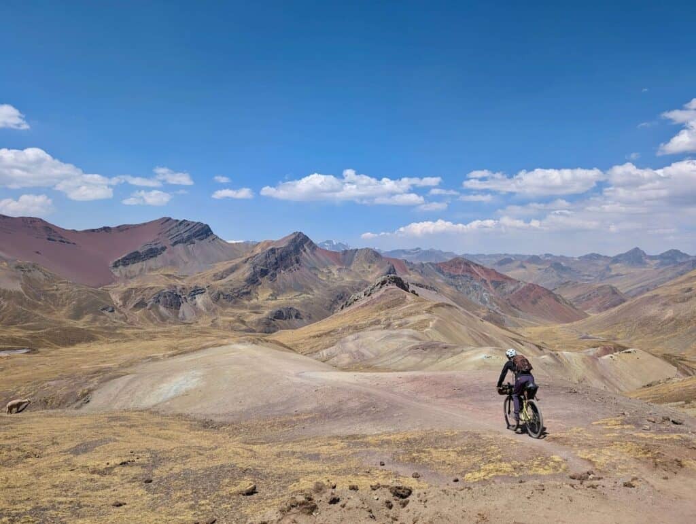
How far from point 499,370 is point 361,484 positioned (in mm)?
28229

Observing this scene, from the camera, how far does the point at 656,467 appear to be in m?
10.6

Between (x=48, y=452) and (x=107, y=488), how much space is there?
6114 mm

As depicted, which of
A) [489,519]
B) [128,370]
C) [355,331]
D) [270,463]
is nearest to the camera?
[489,519]

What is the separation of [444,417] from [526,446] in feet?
19.0

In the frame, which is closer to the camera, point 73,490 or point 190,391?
point 73,490

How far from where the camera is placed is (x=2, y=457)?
15133 millimetres

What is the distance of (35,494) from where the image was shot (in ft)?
37.0

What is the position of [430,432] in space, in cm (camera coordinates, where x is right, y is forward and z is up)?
(280, 1592, -579)

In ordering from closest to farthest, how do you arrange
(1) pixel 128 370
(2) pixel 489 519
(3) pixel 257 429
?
(2) pixel 489 519, (3) pixel 257 429, (1) pixel 128 370

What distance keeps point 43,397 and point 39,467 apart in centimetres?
3307

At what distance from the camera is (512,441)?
1323 cm

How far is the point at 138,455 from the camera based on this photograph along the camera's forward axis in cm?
1542

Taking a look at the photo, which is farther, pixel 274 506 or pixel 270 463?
pixel 270 463

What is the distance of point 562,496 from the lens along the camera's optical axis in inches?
366

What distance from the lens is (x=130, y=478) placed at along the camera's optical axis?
1291 centimetres

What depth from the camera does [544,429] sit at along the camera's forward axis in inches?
575

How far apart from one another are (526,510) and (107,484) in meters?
10.4

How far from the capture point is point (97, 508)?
10.5m

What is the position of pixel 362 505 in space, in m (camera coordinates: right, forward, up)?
(0.30, 9.56, -4.97)

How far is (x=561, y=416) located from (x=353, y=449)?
7400 millimetres

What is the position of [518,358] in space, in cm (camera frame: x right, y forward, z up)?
(534, 1466, -301)

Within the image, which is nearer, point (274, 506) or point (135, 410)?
point (274, 506)
